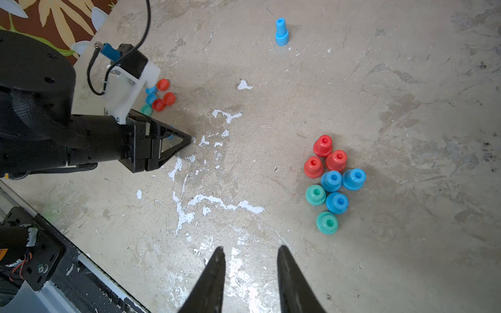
How about the red cap near (314, 167), does it exceed 5 cm across? True or false?
Answer:
false
